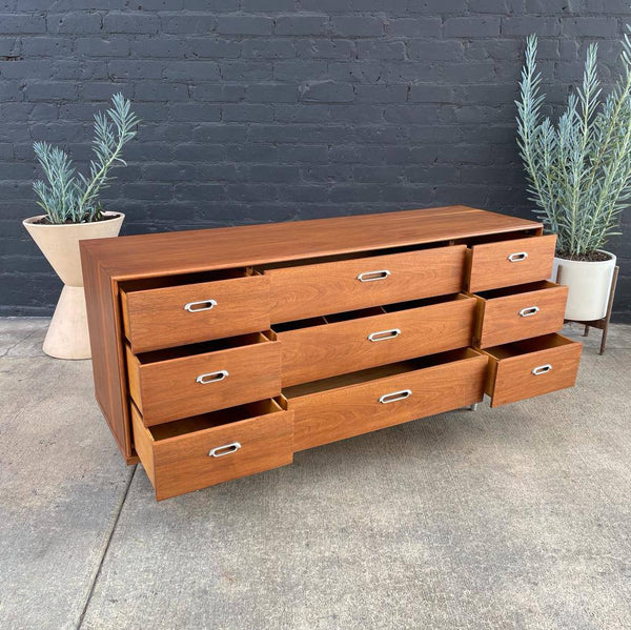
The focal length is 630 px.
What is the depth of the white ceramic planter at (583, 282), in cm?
256.1
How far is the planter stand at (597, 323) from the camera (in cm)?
263.1
